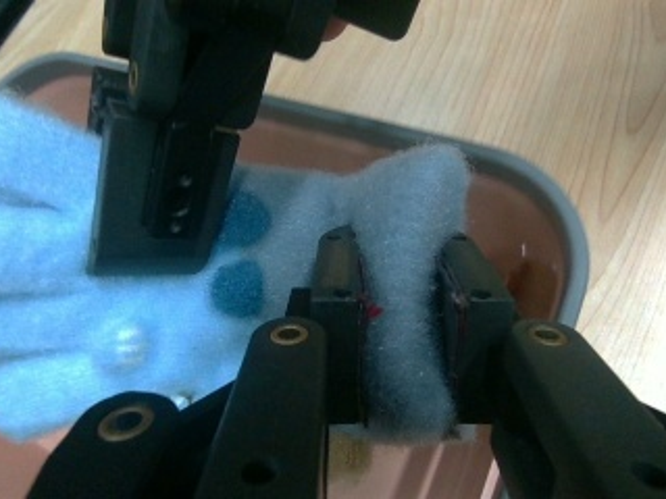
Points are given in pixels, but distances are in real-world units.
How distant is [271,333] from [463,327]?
0.03 m

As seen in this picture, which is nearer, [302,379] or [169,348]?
[302,379]

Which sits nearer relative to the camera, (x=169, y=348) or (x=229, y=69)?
(x=229, y=69)

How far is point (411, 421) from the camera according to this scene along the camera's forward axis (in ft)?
0.25

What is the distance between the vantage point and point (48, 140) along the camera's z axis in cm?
9.5

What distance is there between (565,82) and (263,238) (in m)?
0.21

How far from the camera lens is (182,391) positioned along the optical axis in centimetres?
10.0

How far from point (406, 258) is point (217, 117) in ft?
0.15

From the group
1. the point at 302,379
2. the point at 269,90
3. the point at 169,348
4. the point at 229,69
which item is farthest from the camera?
the point at 269,90

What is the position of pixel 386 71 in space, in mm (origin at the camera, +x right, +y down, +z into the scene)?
(32, -107, 271)

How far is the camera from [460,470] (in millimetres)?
184

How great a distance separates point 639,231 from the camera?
0.20 meters

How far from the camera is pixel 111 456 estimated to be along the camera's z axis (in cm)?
5.1

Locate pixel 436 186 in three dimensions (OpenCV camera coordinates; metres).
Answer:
(0.021, -0.013, 0.091)

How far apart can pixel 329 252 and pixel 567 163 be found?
0.18 m

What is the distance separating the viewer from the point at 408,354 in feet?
0.26

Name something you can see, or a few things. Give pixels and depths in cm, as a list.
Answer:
- fuzzy blue glove (65,312): 10.8 cm

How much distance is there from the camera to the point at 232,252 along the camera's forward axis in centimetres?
9.8
